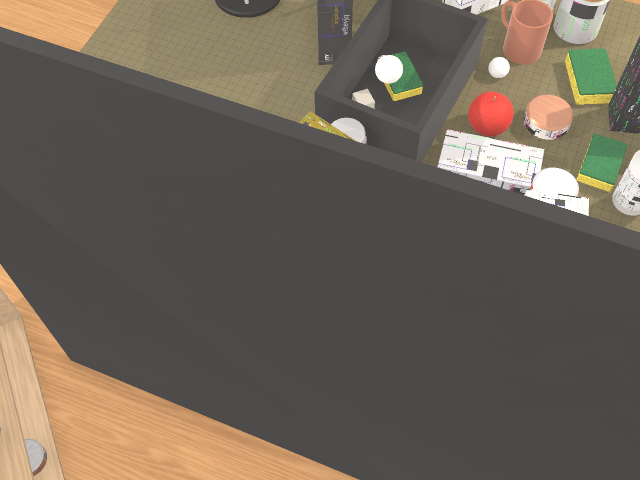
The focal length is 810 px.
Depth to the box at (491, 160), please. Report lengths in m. 1.42 m.
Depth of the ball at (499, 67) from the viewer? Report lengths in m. 1.53 m.
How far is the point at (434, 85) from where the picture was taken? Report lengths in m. 1.55 m.
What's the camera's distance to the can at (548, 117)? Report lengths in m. 1.47 m.
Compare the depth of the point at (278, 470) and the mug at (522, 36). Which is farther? The point at (278, 470).
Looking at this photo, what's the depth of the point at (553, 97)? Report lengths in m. 1.49 m.
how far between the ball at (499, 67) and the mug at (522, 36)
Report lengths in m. 0.07 m.
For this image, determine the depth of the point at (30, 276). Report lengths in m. 1.61 m.
